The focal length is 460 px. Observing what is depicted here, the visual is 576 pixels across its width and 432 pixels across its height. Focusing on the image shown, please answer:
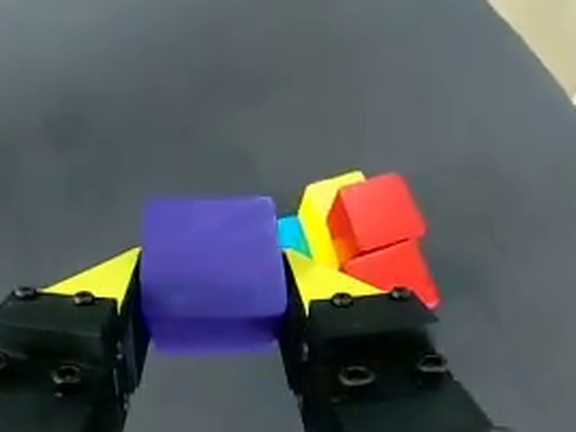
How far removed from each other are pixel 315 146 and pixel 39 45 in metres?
0.273

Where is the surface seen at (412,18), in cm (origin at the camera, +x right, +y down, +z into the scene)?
(13.5, -19.8, 42.7)

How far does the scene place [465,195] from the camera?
13.11 inches

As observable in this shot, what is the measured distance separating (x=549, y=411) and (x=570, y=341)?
0.056 meters

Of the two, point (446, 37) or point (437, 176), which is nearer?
point (437, 176)

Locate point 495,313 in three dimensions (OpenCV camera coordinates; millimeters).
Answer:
(144, 76, 291)

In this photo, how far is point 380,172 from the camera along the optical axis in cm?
33.6

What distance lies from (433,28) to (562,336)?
321 mm

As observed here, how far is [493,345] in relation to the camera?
28.0 centimetres

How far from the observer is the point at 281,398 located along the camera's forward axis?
255mm

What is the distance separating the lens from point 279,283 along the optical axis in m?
0.093

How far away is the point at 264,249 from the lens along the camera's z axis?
95 mm

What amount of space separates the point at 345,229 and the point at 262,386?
0.411 feet

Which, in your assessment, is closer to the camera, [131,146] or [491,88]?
[131,146]

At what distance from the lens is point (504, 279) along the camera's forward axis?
0.303 metres

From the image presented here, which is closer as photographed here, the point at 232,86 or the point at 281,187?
the point at 281,187

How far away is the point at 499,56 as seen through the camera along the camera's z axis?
1.357ft
